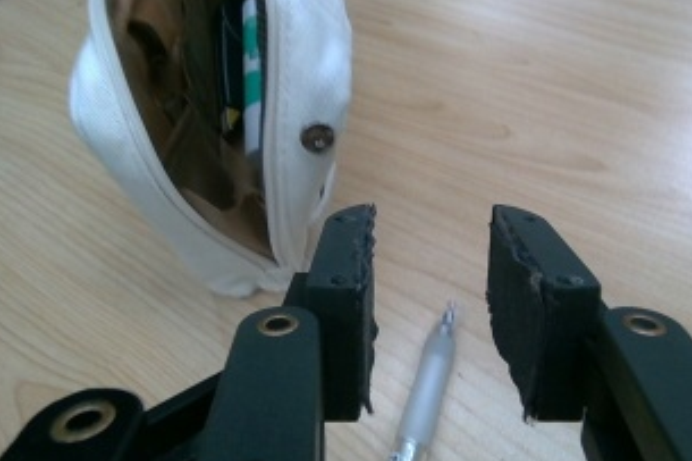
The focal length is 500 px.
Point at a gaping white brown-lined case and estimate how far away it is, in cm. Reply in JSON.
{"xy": [234, 210], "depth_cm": 16.2}
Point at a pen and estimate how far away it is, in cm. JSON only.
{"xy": [418, 425], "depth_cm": 16.1}
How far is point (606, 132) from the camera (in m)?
0.255
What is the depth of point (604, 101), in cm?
27.1
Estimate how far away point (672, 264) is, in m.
0.204
